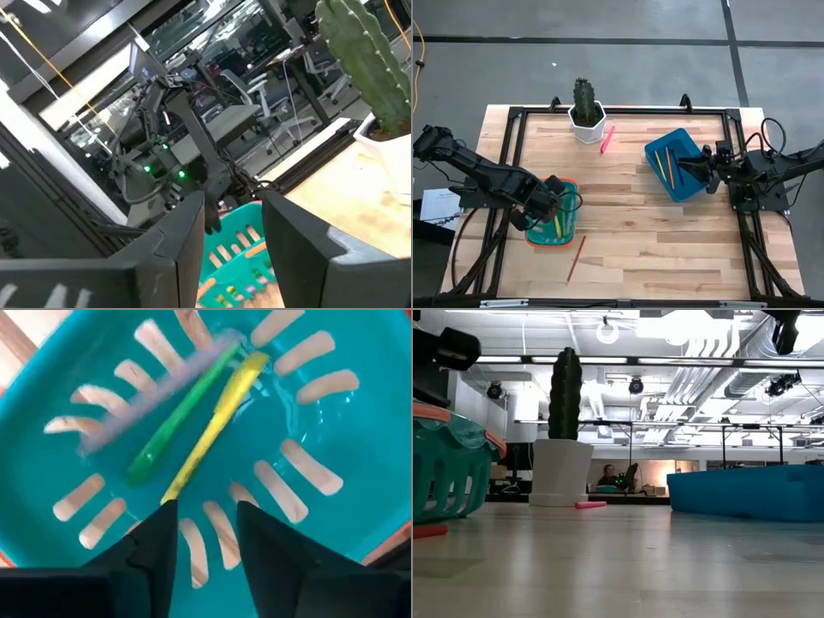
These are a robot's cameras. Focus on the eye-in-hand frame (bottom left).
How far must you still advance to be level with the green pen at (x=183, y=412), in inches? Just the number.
4.2
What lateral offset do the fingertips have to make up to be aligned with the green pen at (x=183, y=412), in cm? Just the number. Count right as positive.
-1.3
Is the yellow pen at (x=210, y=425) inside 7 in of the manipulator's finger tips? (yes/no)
yes
